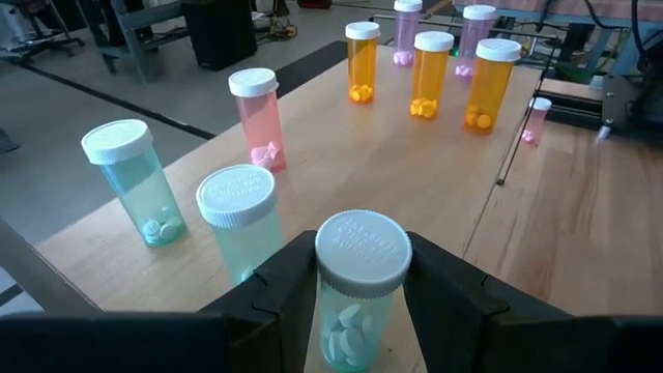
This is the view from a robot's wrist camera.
Query: After applying np.flipud to the image, which would appear lower, the pale green medicine bottle near [235, 195] or the pink bottle near [252, 82]?
A: the pink bottle B: the pale green medicine bottle
Result: A
Query: Trimming the picture strip by strip from its top, does the pink bottle near [252, 82] survive longer than the pale green medicine bottle near [235, 195]?
A: yes B: no
Result: B
